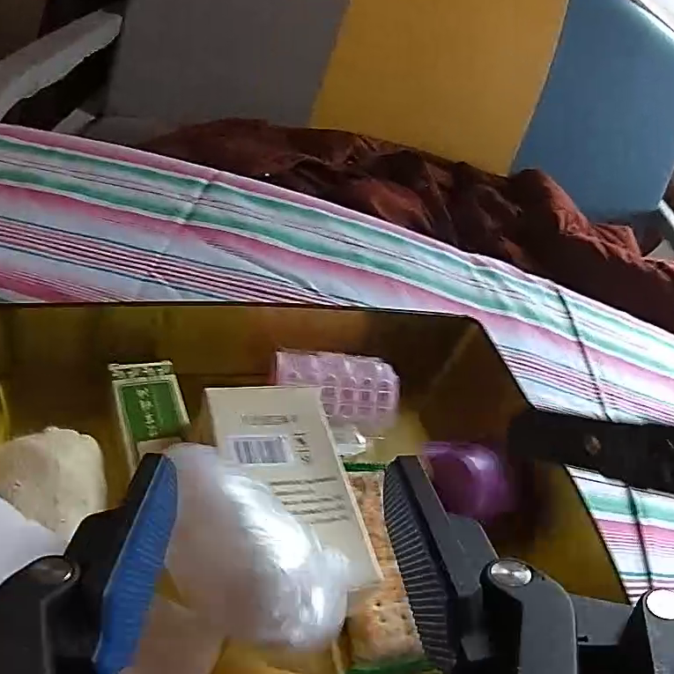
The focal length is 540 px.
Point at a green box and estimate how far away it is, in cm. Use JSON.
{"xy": [149, 404], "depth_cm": 23.8}
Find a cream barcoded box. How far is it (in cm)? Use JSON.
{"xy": [289, 468], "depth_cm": 20.8}
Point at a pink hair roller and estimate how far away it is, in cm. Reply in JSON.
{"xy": [339, 381], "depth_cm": 27.4}
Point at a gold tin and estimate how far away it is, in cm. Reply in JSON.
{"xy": [228, 318], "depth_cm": 27.4}
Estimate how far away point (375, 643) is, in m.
0.191
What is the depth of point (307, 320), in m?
0.287
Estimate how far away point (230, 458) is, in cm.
20.4
